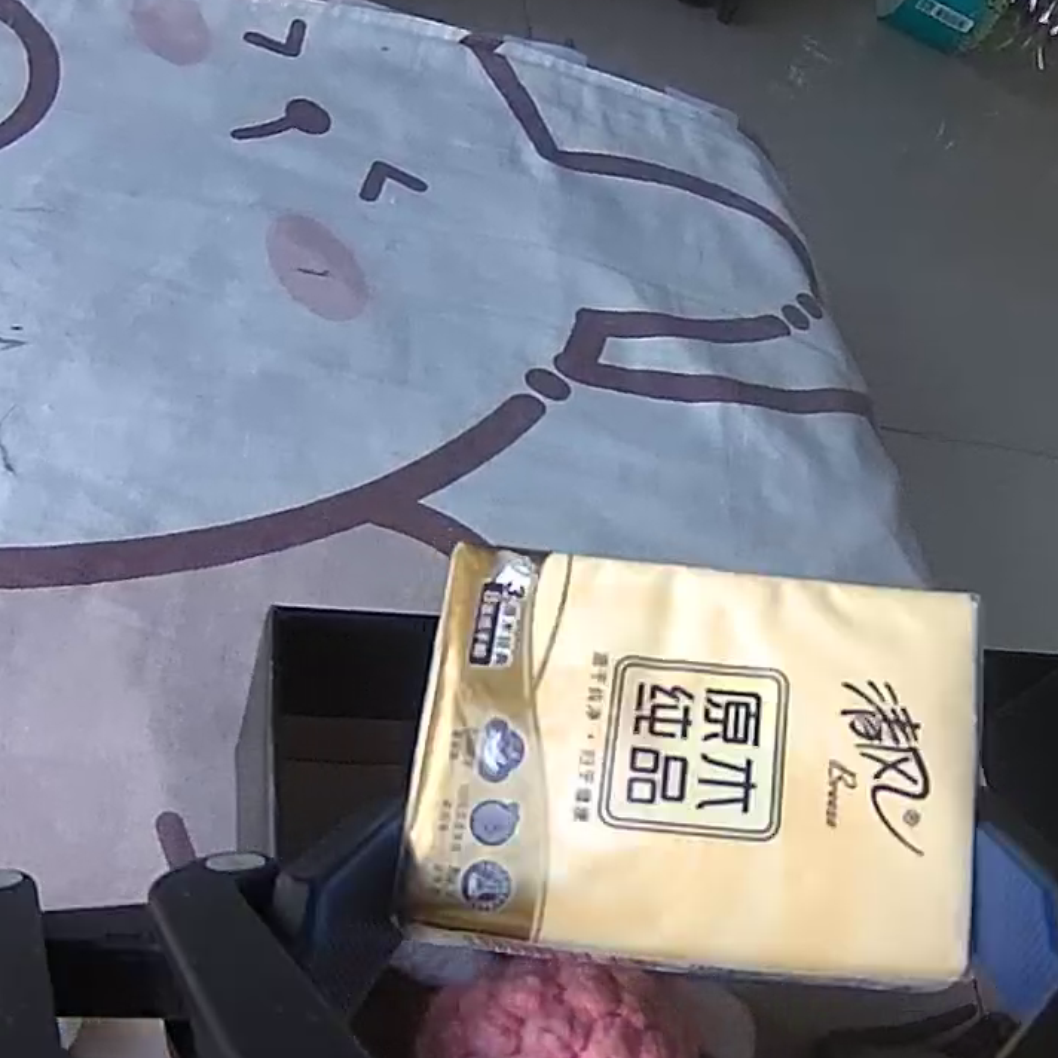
**Question:** Which side should I shove the yellow tissue pack from, right or left, so it slides out of the frame across the closer side edge? Return JSON.
**Answer:** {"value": "left"}

**Question:** Was the camera aimed too far right to have the yellow tissue pack centred? Return JSON.
**Answer:** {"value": "no"}

**Question:** To centre the cloth at x=91, y=297 in a zoomed-in view, which direction should the image itself be dragged, right or left? Return JSON.
**Answer:** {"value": "right"}

